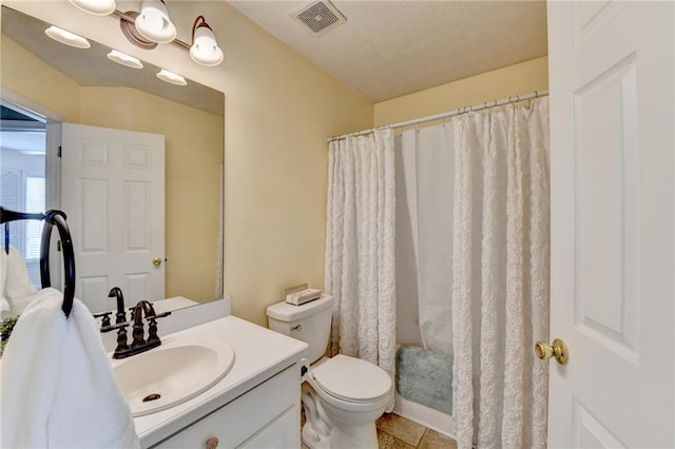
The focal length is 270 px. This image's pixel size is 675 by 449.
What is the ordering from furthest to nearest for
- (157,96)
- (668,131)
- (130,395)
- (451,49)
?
1. (451,49)
2. (157,96)
3. (130,395)
4. (668,131)

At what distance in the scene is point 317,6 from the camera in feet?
4.42

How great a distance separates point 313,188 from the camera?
1898mm

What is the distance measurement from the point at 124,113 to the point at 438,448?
2.23 meters

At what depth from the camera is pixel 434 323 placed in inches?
65.1

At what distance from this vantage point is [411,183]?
5.65 ft

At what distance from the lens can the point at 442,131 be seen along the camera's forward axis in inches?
63.6

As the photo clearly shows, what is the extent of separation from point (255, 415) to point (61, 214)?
0.77 metres

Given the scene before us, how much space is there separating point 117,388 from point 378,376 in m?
1.19

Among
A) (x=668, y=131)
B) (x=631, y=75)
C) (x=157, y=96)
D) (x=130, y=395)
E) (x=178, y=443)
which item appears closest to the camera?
(x=668, y=131)

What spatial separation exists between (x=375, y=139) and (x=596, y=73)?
1207mm

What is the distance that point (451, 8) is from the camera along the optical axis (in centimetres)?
137

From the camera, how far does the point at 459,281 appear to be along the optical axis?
142 centimetres

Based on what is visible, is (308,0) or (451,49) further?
(451,49)

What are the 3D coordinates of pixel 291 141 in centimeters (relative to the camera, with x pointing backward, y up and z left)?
(-171, 53, 30)

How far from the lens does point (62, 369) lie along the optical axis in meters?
0.48

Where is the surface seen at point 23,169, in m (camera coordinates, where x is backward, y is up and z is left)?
(-0.81, 0.17, 0.95)

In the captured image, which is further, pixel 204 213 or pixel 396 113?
pixel 396 113

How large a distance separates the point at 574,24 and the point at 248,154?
1.35 m

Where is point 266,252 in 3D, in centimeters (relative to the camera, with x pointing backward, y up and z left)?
(-156, -16, 42)

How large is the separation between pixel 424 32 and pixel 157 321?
202cm

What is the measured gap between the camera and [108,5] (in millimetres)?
890

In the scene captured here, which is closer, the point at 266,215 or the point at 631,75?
the point at 631,75
